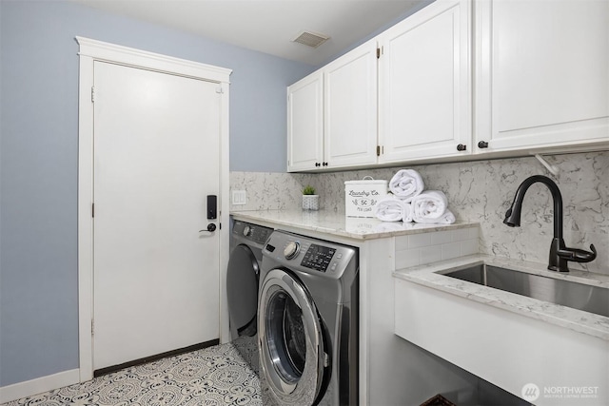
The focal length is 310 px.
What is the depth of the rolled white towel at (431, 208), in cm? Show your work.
Endpoints: (410, 205), (447, 205)
Physical size: about 19.9 cm
Apparent size = 447 - 410 = 37 px
Depth = focal length * physical size / apparent size = 310 * 19.9 / 37 = 166.7 cm
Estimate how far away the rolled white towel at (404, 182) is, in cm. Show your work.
Endpoints: (388, 184), (424, 184)
Physical size: about 20.4 cm
Apparent size = 424 - 388 = 36 px
Depth = focal length * physical size / apparent size = 310 * 20.4 / 36 = 175.7 cm
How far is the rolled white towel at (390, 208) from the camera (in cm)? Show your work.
Endpoints: (374, 208), (410, 208)
Physical size: about 20.3 cm
Apparent size = 410 - 374 = 36 px
Depth = focal length * physical size / apparent size = 310 * 20.3 / 36 = 174.8 cm
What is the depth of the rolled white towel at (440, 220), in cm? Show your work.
Endpoints: (415, 222), (451, 211)
Physical size: about 20.0 cm
Apparent size = sqrt((451 - 415)^2 + (222 - 211)^2) = 38 px
Depth = focal length * physical size / apparent size = 310 * 20.0 / 38 = 163.2 cm
